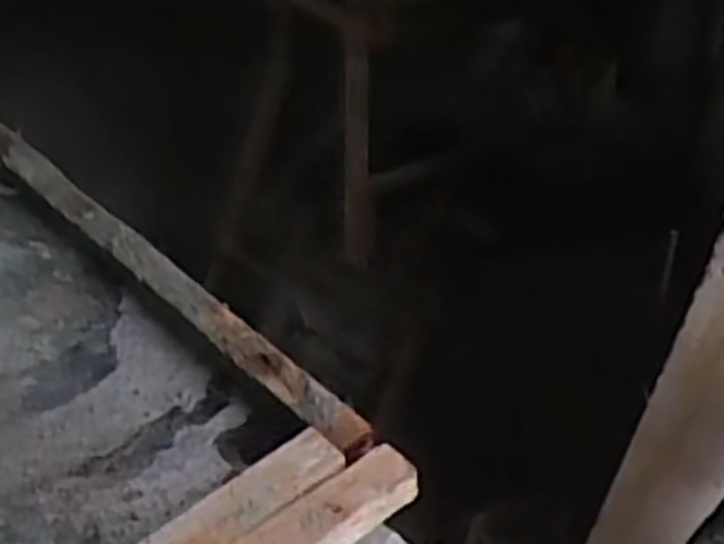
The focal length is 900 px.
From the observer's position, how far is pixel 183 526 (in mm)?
769

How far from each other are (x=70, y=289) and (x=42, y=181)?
0.183 metres

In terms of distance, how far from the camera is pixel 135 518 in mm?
823

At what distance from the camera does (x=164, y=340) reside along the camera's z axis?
0.975 m

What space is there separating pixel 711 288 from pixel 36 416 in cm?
91.9

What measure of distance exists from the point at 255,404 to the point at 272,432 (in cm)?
4.1

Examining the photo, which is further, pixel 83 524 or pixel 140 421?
pixel 140 421

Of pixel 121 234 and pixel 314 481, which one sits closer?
pixel 314 481

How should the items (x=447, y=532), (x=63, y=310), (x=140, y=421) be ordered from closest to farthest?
(x=140, y=421), (x=63, y=310), (x=447, y=532)

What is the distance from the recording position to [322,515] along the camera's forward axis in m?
0.791

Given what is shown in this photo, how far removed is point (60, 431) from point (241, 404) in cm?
18.1

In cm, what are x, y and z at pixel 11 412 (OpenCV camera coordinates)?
(-35.4, 14.2, 90.1)

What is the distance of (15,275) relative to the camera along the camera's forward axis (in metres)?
1.056

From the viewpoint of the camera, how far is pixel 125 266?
1.025 meters

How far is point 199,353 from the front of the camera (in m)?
0.953

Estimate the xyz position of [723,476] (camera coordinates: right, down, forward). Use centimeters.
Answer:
(55.0, 31.0, 136.8)

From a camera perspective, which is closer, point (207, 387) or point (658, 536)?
point (207, 387)

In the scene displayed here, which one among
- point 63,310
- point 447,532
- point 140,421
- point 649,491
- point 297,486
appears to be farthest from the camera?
point 447,532

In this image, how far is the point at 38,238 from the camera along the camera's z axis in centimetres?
110.1

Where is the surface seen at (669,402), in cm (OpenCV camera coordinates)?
(47.6, 20.1, 139.1)

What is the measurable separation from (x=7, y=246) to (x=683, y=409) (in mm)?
997

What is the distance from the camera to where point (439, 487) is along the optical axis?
6.656 ft

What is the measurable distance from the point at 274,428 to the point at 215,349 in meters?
0.122
